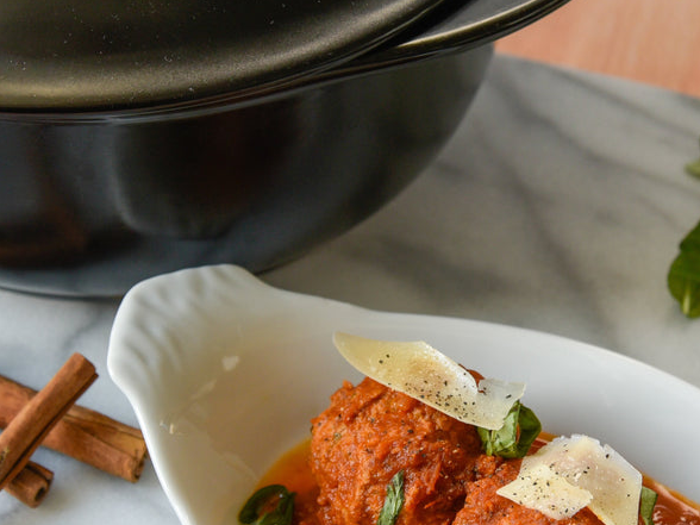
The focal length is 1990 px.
(1) Check the length of the shaved parmesan at 430,379. Roughly is fine.
Solution: about 0.05 m
